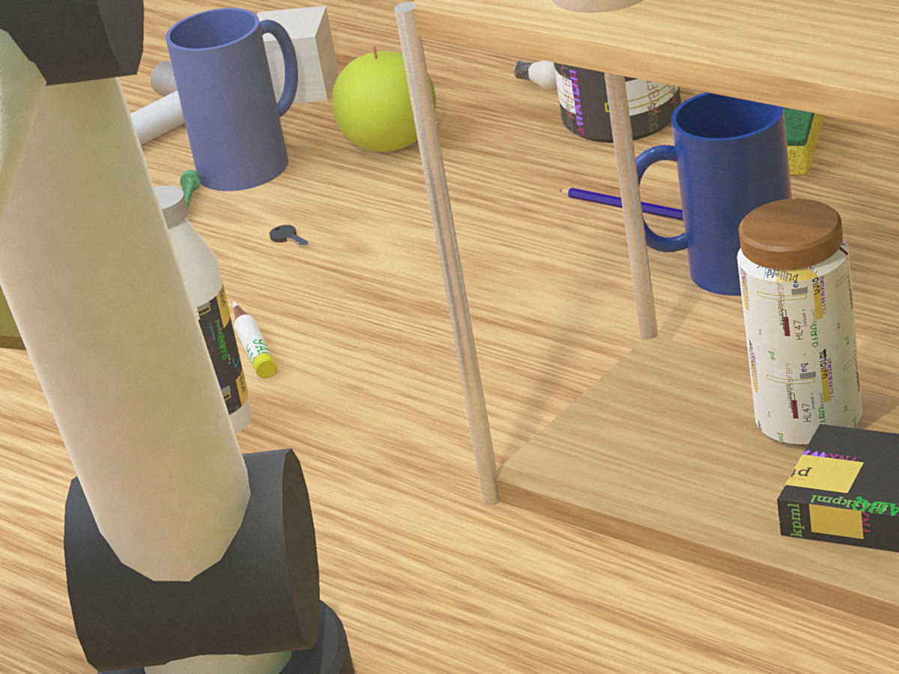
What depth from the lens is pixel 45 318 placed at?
3.877 feet

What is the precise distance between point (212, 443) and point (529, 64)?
782 millimetres

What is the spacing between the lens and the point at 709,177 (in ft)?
5.440

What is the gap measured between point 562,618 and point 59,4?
0.544 metres

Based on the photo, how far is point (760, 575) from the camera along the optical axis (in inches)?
56.64

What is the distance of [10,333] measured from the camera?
5.891ft

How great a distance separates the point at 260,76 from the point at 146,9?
367 millimetres

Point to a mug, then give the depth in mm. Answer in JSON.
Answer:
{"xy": [232, 96], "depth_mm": 1890}

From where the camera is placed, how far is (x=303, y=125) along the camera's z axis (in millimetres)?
2003

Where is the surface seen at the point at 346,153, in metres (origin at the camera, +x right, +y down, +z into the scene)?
(-0.076, -0.136, 1.953)

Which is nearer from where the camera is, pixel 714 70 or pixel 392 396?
pixel 714 70

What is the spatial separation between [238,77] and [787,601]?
654mm

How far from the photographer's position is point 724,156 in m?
1.646

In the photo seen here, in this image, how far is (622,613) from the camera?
4.723 feet

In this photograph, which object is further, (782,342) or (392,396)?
(392,396)

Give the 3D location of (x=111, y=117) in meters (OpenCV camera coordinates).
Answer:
(-0.144, -0.093, 1.124)

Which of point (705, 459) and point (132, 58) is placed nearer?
point (132, 58)

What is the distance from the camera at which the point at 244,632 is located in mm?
1334
